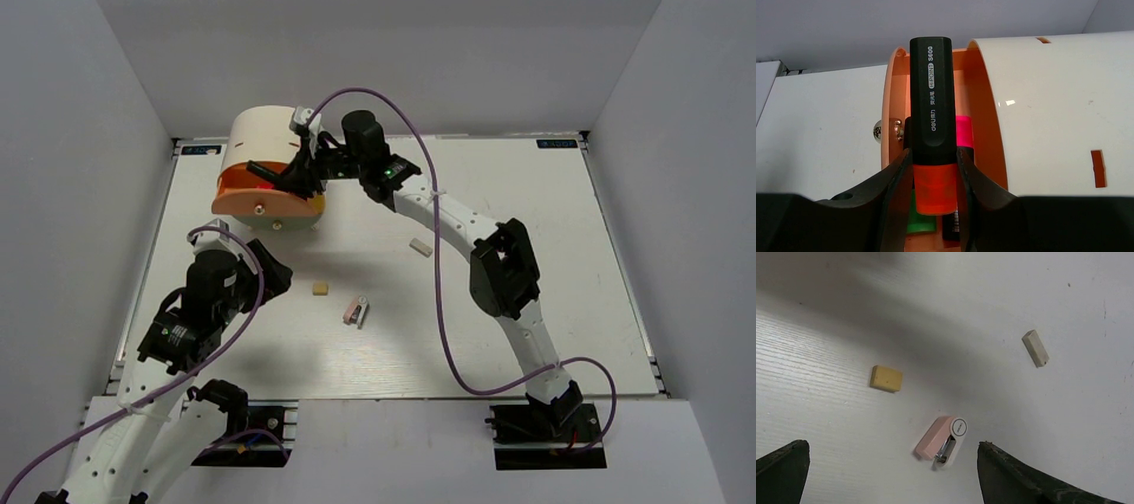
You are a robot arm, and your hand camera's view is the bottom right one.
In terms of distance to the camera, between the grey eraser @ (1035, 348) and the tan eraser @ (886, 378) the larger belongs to the grey eraser.
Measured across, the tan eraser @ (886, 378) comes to 1.4 inches.
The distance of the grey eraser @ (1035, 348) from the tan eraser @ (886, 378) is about 10.0 inches.
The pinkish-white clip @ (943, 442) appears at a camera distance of 14.0 inches.
